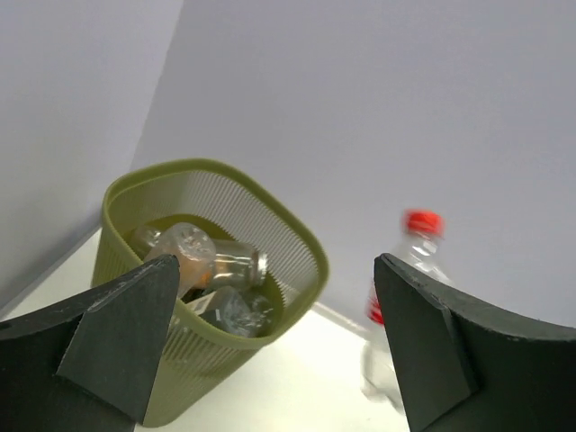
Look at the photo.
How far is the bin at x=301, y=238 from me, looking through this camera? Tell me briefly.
19.7 inches, roughly.
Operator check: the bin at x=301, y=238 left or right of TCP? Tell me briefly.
Should be right.
